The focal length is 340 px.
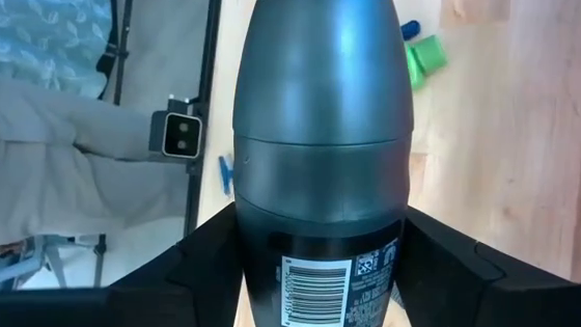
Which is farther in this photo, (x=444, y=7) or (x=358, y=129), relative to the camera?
(x=444, y=7)

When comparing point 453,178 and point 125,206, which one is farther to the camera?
point 125,206

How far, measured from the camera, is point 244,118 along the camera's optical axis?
7.8 cm

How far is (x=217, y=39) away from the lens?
14.68 inches

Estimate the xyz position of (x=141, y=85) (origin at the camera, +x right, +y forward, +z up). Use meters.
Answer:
(-0.811, 1.831, 0.424)

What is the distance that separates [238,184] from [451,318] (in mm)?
56

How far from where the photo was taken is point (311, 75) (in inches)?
2.68

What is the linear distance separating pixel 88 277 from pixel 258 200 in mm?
2381

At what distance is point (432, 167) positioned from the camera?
0.244 m

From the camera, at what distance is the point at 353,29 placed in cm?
6.7

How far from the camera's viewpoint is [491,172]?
0.223 m

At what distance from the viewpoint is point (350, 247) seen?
75 mm

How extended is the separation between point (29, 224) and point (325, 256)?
771 mm

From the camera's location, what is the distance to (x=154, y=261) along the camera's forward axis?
0.224 feet

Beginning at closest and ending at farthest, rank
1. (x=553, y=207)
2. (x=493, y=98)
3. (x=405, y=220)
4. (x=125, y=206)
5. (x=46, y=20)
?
(x=405, y=220) < (x=553, y=207) < (x=493, y=98) < (x=125, y=206) < (x=46, y=20)

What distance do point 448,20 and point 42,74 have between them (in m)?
2.093

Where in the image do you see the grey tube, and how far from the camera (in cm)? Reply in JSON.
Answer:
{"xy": [322, 155], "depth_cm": 7.0}

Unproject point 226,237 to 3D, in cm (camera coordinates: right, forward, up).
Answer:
(-1.5, 8.0, -1.7)
